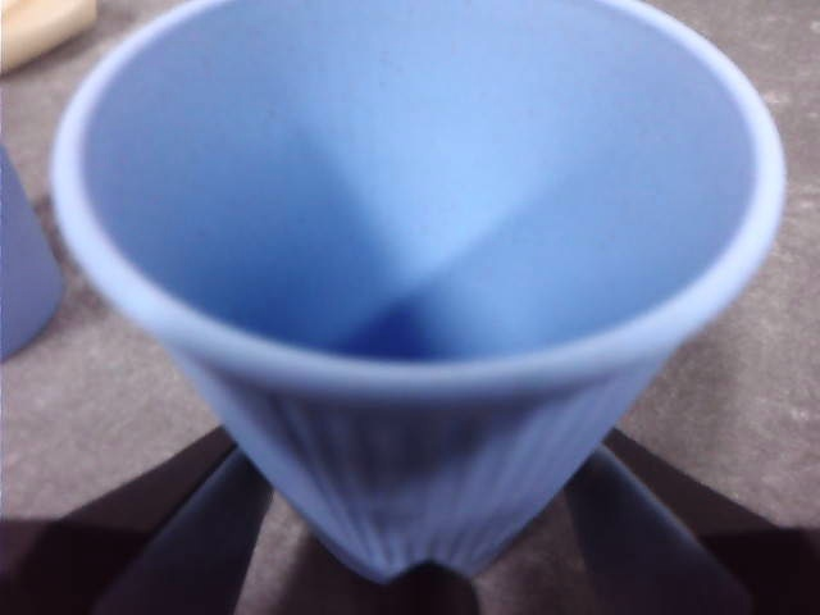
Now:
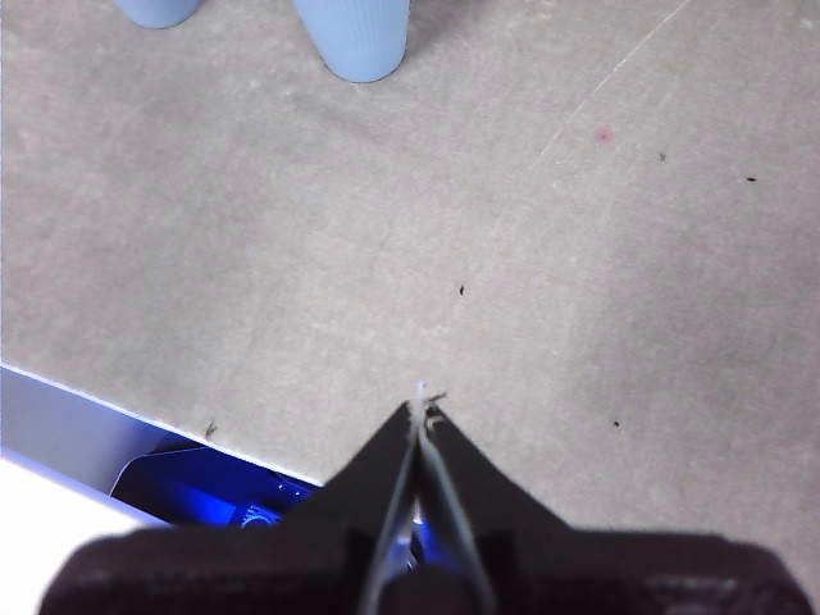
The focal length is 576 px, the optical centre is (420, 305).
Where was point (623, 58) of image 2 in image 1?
out of view
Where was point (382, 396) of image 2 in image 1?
out of view
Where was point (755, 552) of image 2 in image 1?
on the gripper
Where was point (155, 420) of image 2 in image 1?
out of view
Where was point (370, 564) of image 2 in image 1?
on the gripper
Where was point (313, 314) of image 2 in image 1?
out of view
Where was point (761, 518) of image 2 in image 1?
out of view
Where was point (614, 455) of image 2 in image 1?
out of view
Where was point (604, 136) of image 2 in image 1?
out of view
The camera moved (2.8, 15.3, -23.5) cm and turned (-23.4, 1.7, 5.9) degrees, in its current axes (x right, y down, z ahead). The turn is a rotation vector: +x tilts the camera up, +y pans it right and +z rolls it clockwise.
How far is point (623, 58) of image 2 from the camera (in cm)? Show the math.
Same point in image 1: out of view, so can't triangulate
Depth: about 37.1 cm
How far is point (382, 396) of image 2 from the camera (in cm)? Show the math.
Same point in image 1: out of view, so can't triangulate
Depth: about 32.7 cm
